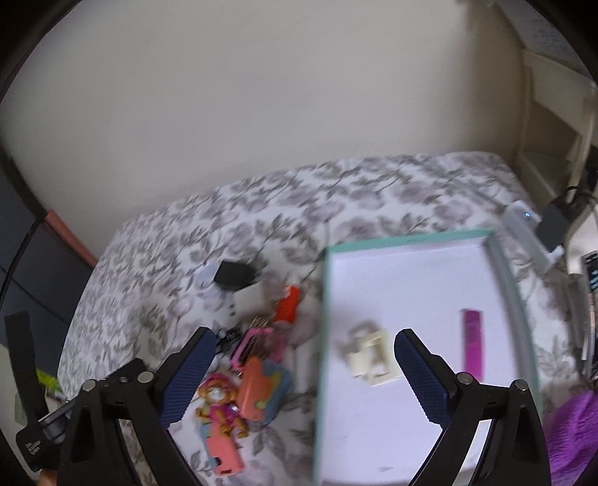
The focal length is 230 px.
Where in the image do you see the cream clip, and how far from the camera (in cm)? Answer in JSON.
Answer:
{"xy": [372, 361], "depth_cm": 19.9}

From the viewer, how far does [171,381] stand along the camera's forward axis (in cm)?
6.5

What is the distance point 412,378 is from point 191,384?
0.312 feet

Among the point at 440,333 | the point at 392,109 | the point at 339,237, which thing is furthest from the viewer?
the point at 392,109

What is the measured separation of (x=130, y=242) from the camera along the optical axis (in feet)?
1.925

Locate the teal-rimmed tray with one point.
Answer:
(503, 262)

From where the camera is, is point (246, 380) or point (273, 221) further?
point (273, 221)

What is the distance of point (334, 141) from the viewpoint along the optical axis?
1.423 ft

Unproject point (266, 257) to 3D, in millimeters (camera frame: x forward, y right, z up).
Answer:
(354, -57, 10)

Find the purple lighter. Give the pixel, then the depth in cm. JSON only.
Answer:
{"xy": [473, 342], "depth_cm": 18.2}

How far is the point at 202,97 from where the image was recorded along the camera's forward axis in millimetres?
378

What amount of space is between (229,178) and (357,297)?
462mm

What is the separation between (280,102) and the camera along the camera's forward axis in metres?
0.386

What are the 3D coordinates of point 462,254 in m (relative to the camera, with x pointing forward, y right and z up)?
(0.251, 0.210, 0.013)

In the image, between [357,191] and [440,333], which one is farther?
[357,191]

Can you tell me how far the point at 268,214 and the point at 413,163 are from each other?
0.300 meters

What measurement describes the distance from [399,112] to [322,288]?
38.1 cm

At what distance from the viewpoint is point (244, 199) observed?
47.5cm

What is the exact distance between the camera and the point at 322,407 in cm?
18.4

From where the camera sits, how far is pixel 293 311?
270mm
